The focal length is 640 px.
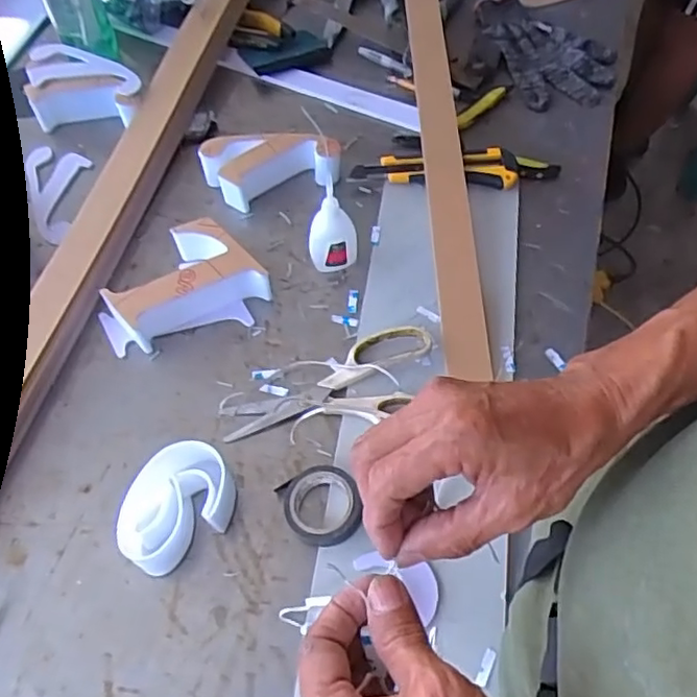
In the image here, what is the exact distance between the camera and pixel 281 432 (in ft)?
1.727

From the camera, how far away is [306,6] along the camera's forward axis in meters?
0.772

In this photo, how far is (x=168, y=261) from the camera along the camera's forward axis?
0.624 metres

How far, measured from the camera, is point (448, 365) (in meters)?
0.558

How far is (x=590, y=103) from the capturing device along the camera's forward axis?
0.726 m

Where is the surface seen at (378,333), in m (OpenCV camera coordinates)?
(0.026, -0.013, 0.559)

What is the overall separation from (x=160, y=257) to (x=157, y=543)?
0.951 ft

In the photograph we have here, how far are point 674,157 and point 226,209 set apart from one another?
4.668ft

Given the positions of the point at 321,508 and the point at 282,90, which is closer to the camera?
the point at 321,508

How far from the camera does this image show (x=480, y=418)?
10.92 inches

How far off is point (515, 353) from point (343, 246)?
183mm

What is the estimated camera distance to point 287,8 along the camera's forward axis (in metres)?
0.780

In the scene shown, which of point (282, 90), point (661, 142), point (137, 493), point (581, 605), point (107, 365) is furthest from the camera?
point (661, 142)

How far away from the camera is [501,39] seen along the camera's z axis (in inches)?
30.13

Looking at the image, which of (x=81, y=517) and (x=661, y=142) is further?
(x=661, y=142)

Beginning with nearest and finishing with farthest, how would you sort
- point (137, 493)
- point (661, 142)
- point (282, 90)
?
1. point (137, 493)
2. point (282, 90)
3. point (661, 142)

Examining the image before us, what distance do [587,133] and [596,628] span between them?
22.29 inches

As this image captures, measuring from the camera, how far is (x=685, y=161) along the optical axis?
1.620m

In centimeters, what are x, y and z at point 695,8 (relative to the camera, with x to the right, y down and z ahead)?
(60.0, -58.7, 110.7)

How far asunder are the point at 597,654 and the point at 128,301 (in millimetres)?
427

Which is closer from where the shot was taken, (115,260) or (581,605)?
(581,605)

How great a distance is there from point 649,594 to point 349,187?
49.6 centimetres

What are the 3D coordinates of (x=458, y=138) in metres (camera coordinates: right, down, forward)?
(0.116, -0.221, 0.673)
